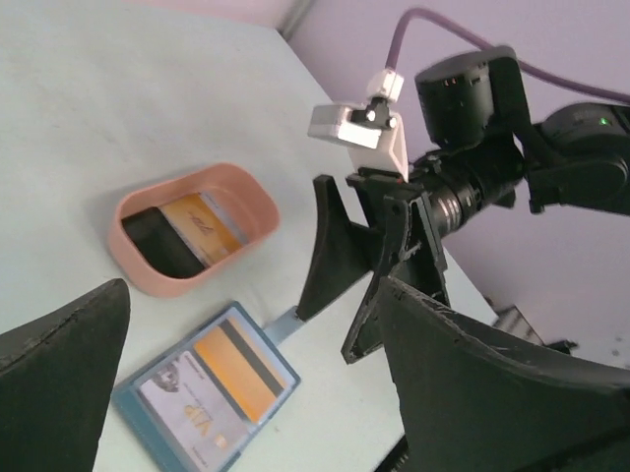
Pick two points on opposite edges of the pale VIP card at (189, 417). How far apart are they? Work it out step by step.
True size ≈ 5.2 cm
Endpoints: (170, 433), (220, 393)
Size in pixels = √((220 − 170)² + (433 − 393)²) = 64 px
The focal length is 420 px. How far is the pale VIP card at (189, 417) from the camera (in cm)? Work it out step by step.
Distance = focal length × true size ÷ size in pixels = 420 × 5.2 ÷ 64 = 34.1 cm
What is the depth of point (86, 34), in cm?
54.7
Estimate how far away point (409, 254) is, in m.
0.28
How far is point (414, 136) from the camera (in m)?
0.80
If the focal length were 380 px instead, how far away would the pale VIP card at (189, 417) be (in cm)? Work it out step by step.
Distance = focal length × true size ÷ size in pixels = 380 × 5.2 ÷ 64 = 30.9 cm
